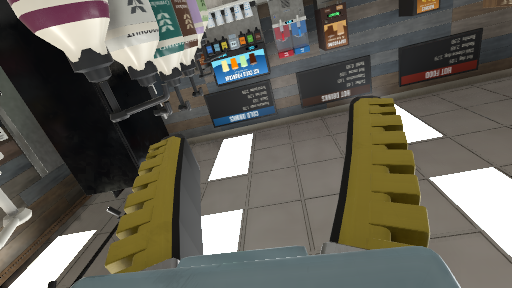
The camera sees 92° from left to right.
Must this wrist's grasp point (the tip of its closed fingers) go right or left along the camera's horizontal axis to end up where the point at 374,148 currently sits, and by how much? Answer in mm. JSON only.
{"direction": "right", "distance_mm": 35}

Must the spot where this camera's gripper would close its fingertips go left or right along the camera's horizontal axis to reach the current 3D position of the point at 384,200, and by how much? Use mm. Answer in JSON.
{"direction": "right", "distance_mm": 29}

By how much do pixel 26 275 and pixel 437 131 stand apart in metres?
4.56

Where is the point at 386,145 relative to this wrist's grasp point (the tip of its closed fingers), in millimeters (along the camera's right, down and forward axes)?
(40, 2, -52)

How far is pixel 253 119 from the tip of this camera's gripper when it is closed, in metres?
4.06

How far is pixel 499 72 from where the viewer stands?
3.70 m

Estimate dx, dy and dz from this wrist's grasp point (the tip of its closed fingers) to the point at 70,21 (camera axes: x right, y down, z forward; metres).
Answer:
(-0.239, -0.152, 0.172)

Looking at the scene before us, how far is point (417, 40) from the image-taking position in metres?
3.55

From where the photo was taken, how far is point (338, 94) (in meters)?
3.90

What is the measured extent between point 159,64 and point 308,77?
11.413 ft

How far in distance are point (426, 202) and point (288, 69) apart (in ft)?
8.41

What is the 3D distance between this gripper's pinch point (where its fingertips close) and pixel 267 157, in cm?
319.7

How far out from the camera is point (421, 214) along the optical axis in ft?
0.20

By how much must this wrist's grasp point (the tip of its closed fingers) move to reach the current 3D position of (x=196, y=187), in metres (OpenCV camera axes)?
(-0.037, 0.025, -0.010)

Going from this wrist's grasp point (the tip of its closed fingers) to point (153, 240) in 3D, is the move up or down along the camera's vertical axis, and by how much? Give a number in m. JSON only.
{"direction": "down", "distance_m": 0.032}

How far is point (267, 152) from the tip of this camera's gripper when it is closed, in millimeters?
3322

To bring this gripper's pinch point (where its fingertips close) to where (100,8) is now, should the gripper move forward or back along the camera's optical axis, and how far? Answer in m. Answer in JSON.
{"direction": "forward", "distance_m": 0.190}

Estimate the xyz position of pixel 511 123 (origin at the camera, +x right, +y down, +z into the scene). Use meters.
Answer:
(2.739, -0.220, 2.667)

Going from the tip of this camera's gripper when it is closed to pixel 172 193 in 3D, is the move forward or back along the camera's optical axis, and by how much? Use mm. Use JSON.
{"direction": "back", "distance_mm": 42}

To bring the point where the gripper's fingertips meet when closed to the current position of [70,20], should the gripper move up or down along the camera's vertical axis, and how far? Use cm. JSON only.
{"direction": "up", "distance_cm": 15.3}
